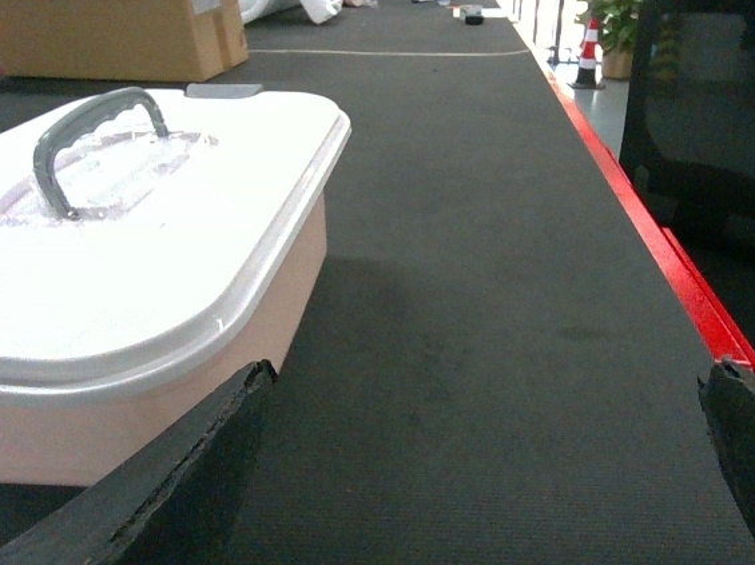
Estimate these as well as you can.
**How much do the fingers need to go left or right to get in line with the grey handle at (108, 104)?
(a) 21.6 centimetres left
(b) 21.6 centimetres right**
a

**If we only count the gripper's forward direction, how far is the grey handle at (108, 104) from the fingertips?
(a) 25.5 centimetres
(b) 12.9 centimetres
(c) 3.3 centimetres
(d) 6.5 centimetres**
a

